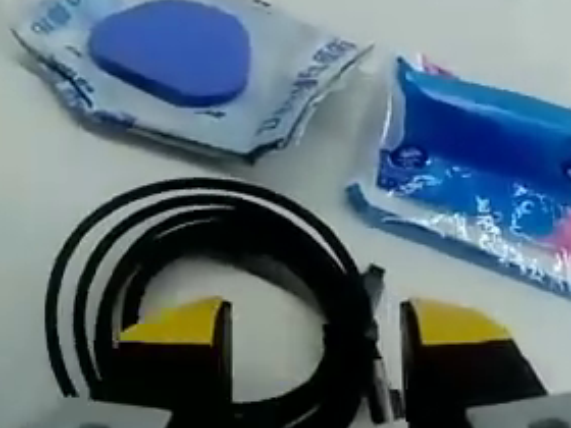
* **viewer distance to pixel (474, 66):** 25cm.
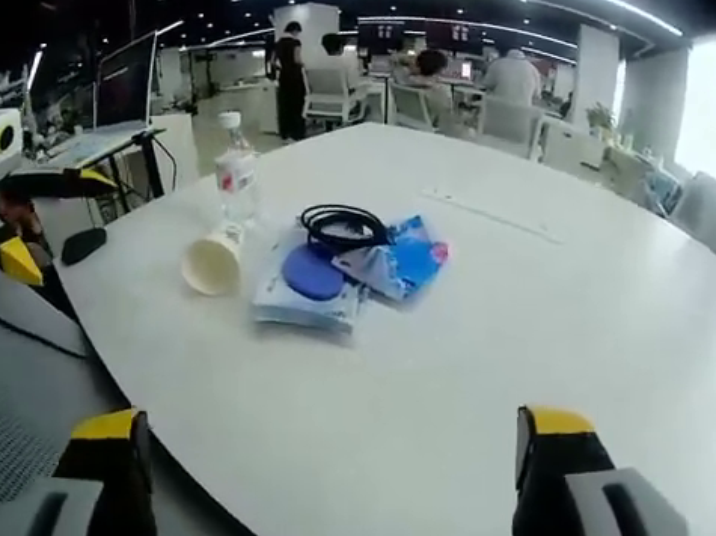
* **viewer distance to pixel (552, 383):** 26cm.
